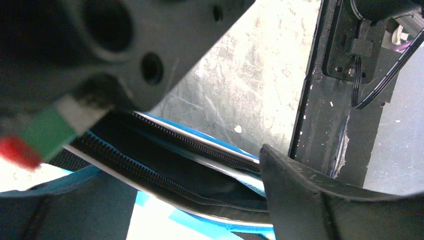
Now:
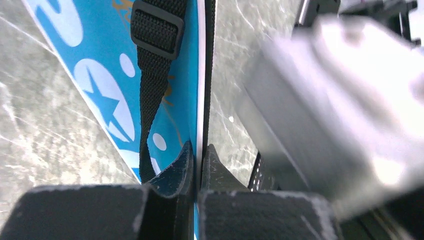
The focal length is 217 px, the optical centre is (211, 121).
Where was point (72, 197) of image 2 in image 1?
on the gripper
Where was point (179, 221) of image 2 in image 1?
on the gripper
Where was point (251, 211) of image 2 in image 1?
on the gripper
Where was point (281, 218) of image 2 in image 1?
on the gripper
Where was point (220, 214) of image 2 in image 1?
on the gripper
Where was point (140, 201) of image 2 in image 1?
on the gripper
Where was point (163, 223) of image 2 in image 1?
on the gripper
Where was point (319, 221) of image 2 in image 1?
on the gripper
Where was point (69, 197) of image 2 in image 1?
on the gripper
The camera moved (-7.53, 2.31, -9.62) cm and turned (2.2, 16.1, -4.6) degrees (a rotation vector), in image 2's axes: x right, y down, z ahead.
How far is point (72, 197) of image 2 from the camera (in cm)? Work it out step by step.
In image 1: it moves with the camera, so can't triangulate
Depth: about 3.3 cm
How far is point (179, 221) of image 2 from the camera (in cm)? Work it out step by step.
In image 1: it moves with the camera, so can't triangulate
Depth: about 5.4 cm
